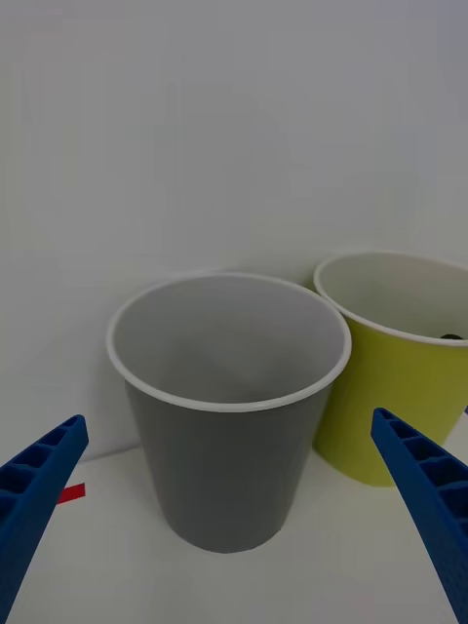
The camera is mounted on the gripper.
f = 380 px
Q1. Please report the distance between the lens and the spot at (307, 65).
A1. About 14.1 in

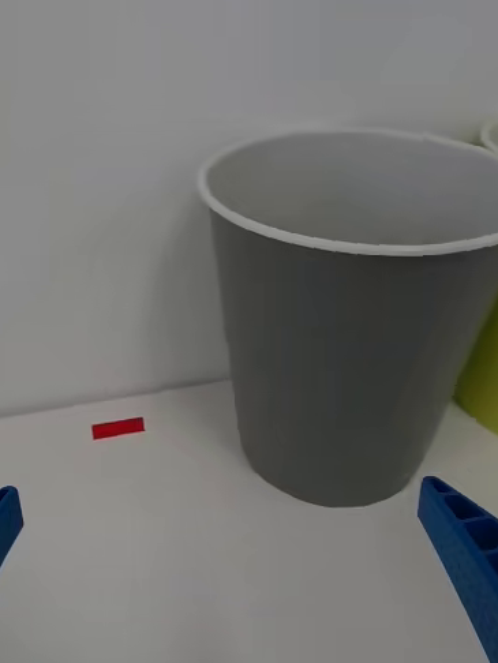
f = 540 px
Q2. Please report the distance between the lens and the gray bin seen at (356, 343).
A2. About 11.9 in

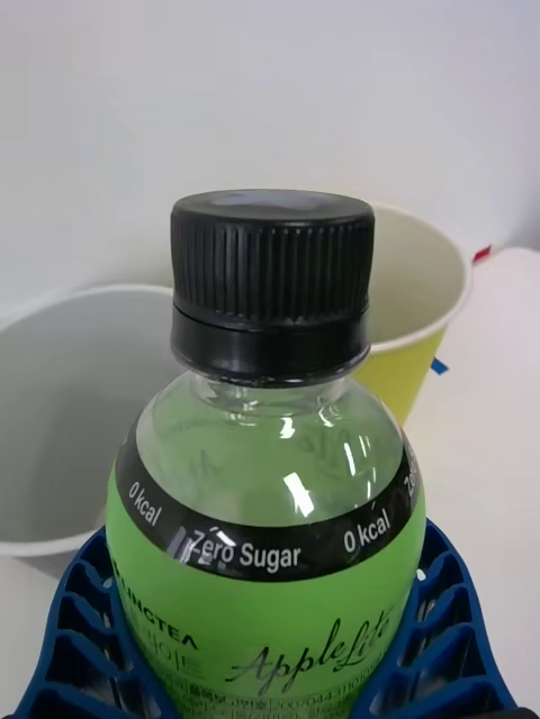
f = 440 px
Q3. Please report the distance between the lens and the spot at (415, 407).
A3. About 21.3 in

